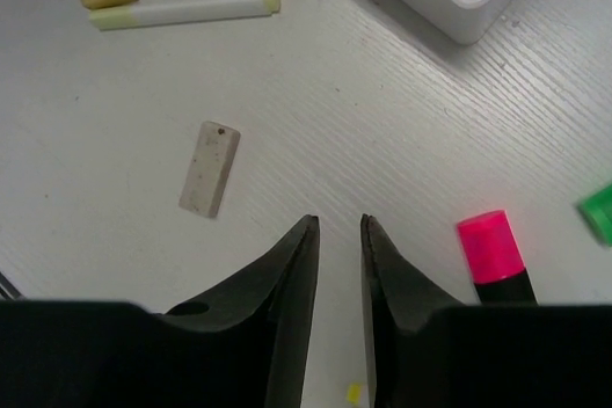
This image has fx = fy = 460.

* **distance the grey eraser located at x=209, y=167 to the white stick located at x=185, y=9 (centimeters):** 9.8
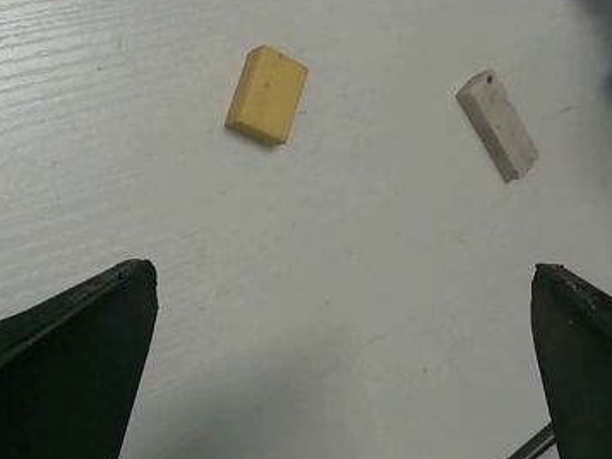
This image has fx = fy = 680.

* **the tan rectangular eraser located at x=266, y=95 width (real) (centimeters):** 2.5
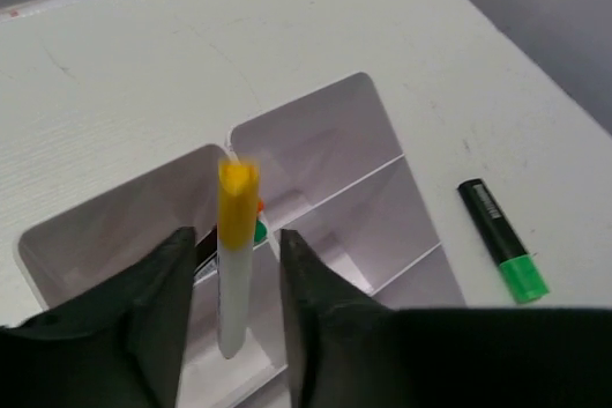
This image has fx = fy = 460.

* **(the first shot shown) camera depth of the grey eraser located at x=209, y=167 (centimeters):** 26.5
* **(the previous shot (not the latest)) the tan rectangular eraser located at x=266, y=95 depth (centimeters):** 25.4
